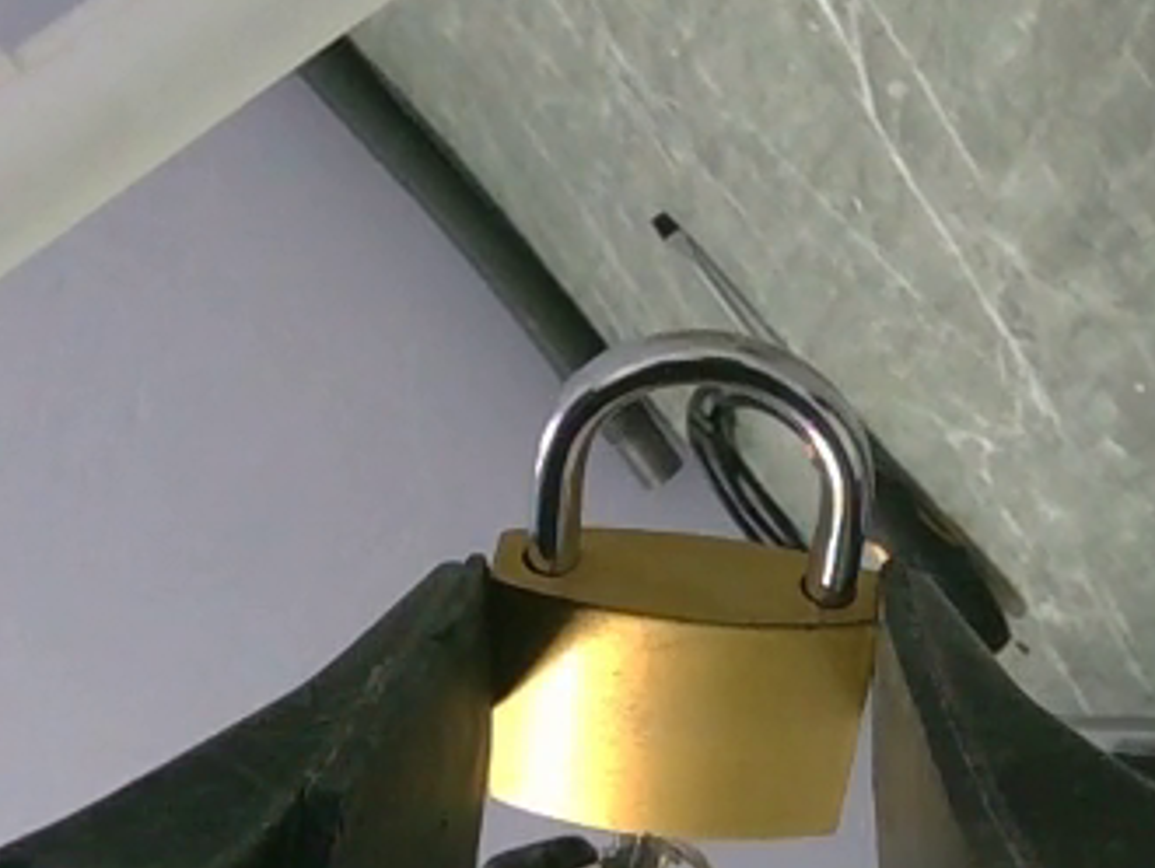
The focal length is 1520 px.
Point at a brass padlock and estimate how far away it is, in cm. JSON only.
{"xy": [691, 638], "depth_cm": 14.3}
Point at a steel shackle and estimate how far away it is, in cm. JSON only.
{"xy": [600, 383], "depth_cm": 14.1}
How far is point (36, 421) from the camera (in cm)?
67.4
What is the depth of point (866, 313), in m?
0.483
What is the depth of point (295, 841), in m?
0.080
